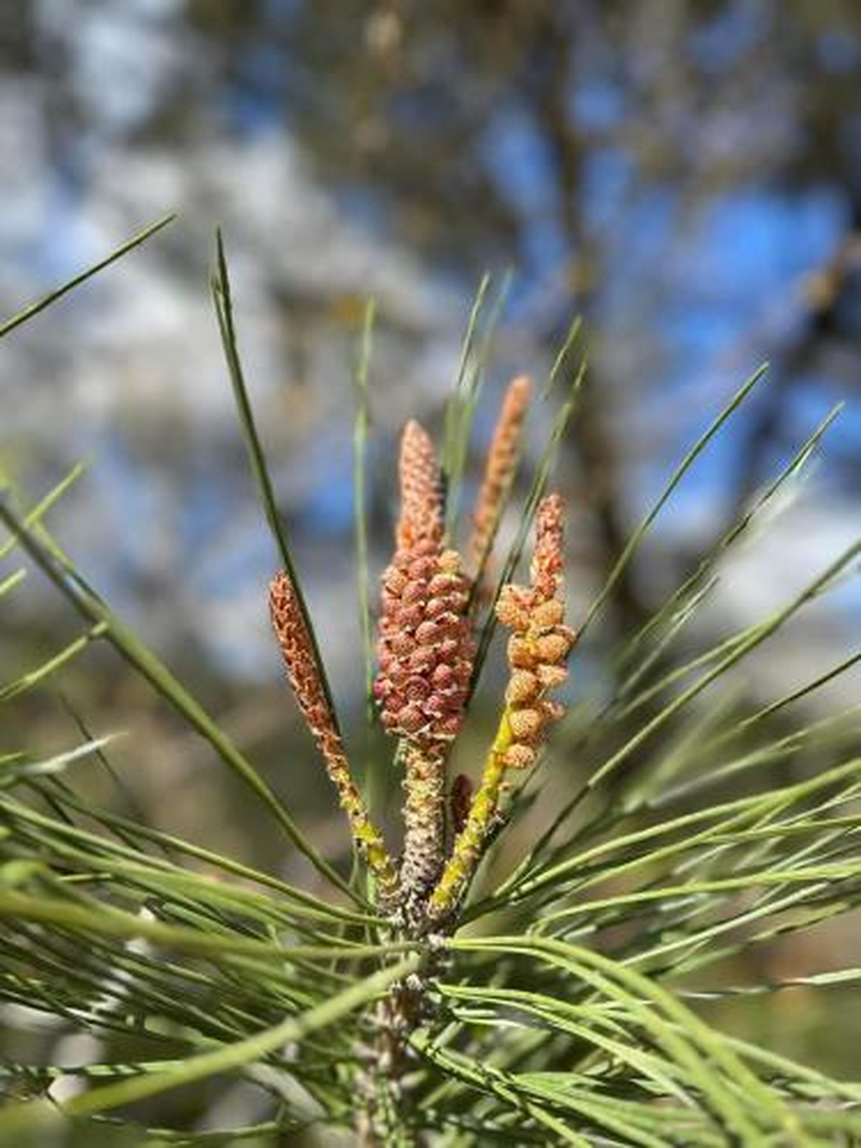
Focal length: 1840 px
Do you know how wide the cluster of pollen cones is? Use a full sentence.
Edge to edge, the cluster of pollen cones spans 4 cm.
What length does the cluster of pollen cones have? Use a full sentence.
The span of the cluster of pollen cones along its longest direction is 8 cm.
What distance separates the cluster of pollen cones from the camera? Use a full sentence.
The distance between the lens and the cluster of pollen cones is 25 cm.
